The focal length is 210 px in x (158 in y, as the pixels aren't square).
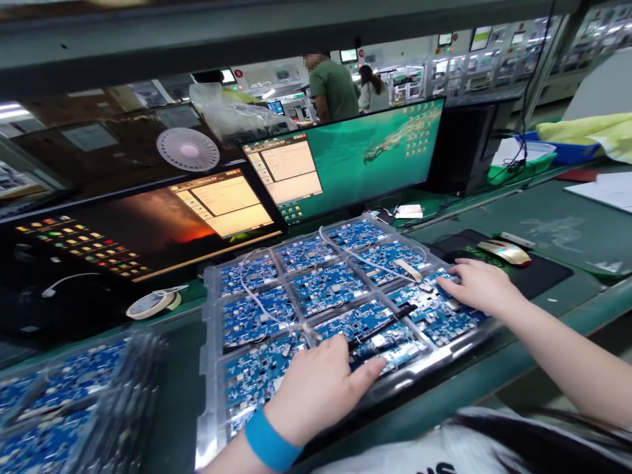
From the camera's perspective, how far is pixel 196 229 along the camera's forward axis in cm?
54.5

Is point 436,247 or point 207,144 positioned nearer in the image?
point 207,144

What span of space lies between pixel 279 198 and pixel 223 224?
171mm

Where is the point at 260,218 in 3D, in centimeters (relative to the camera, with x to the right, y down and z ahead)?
(-15.0, -6.7, 58.4)

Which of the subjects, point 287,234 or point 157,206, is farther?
point 287,234

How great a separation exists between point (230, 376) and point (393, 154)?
72.5 centimetres

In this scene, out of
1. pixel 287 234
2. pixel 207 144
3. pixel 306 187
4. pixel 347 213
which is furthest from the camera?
pixel 347 213

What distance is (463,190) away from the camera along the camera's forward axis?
0.741 metres

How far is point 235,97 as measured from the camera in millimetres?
1401

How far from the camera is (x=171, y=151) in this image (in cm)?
40.8

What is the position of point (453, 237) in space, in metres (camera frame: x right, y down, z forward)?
(0.408, 0.002, 0.586)

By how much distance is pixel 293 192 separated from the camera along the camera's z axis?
0.557m

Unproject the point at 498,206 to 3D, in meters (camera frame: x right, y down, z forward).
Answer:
(0.644, -0.143, 0.682)

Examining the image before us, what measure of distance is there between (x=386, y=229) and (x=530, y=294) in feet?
1.150

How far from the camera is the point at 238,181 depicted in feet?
1.591

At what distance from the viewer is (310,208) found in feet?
2.034

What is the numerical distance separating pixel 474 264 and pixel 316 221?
19.37 inches

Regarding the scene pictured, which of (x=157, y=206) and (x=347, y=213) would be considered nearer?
(x=157, y=206)

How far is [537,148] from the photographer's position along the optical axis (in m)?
0.731

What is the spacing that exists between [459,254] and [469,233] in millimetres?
144

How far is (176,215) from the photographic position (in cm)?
50.8

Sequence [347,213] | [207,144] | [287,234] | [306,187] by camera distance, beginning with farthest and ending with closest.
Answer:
[347,213] → [287,234] → [306,187] → [207,144]

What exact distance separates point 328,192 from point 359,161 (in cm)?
13.5
